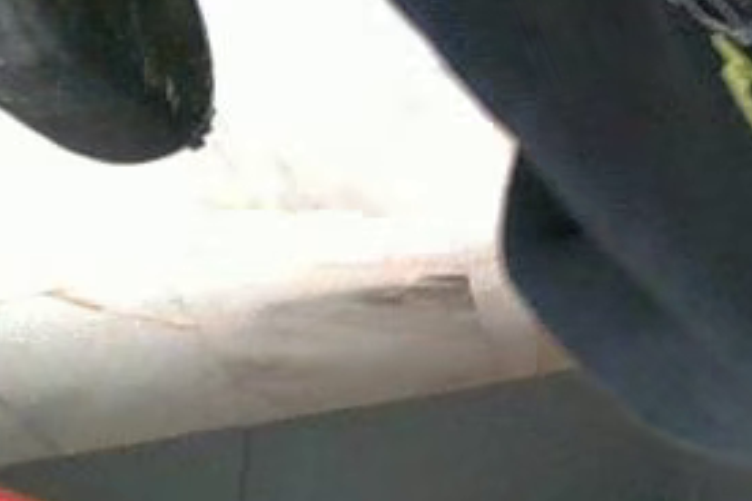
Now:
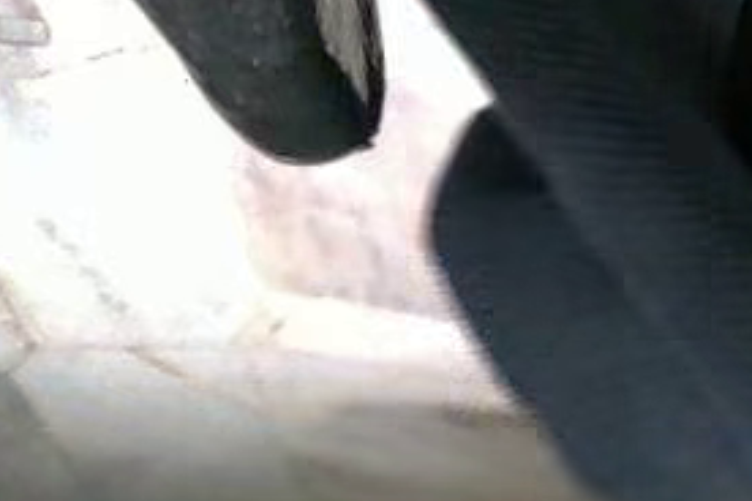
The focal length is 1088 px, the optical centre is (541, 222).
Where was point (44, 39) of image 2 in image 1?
out of view
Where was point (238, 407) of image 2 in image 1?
[166, 326]
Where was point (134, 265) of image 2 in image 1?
[42, 215]
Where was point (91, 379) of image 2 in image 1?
[16, 328]
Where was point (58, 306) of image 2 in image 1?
out of view
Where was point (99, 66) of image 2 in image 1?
out of view
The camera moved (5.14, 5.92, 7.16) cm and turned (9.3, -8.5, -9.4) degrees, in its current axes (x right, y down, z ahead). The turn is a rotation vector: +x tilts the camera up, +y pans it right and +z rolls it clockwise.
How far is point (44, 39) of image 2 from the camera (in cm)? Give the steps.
Match in image 1: out of view, so can't triangulate
Depth ≈ 85.2 cm
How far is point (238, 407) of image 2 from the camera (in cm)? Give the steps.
Match in image 1: (166, 326)
Lens distortion: small
Corrected for the turn = (166, 326) rotated by (-9.3, 8.5, 9.4) degrees = (306, 451)
Disparity in x = 306 − 238 = 68 px
Pixels from centre = 306 − 541 = -235 px
Depth = (focal length × move right − pixels from centre × move ahead) / disparity = (1088 × 5.14 − (-235) × 7.16) / 68 = (5592.32 − (-1682.6)) / 68 = 7274.92 / 68 = 107.0 cm
